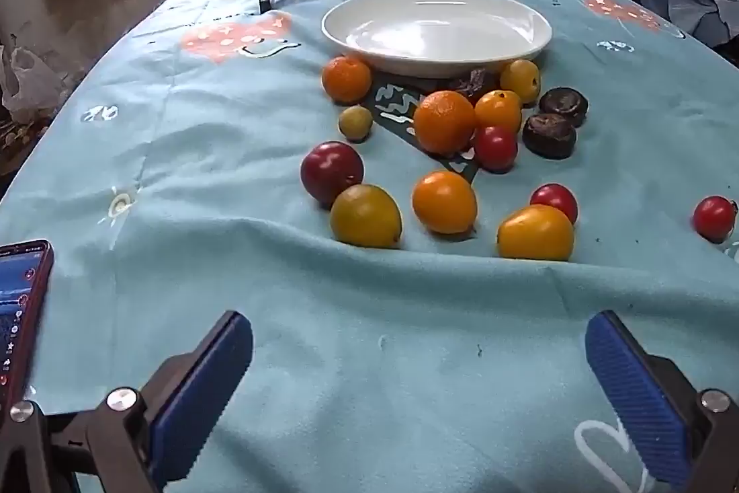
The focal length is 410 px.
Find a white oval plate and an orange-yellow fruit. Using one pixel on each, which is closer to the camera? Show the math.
White oval plate: pixel (404, 31), depth ≈ 46.7 cm
Orange-yellow fruit: pixel (445, 201), depth ≈ 23.1 cm
Comparison: 23.1 < 46.7
Answer: orange-yellow fruit
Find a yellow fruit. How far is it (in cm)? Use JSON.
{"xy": [538, 231], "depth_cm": 20.8}
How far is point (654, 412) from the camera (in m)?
0.068
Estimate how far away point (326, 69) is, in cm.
34.6
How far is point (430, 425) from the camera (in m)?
0.149
